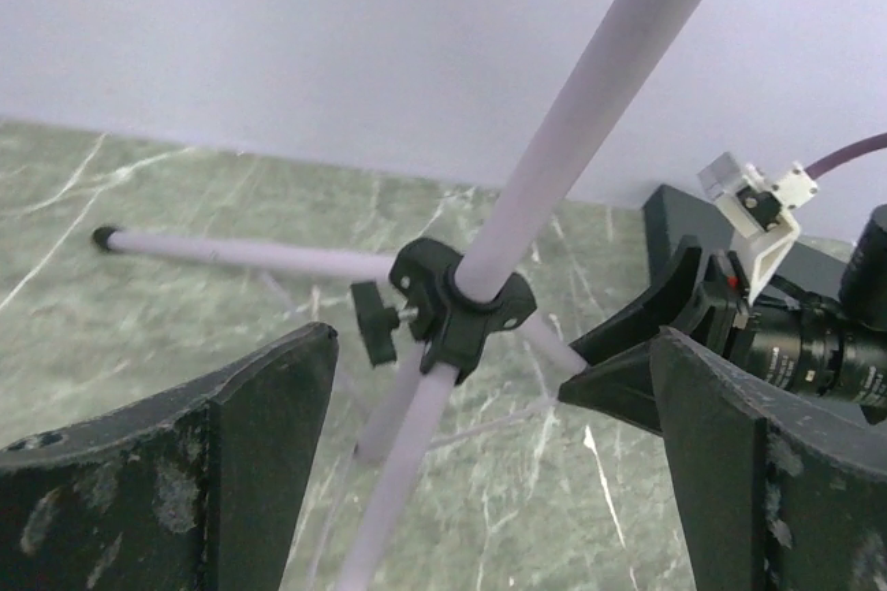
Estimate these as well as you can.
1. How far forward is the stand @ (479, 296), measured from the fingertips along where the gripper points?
5.6 centimetres
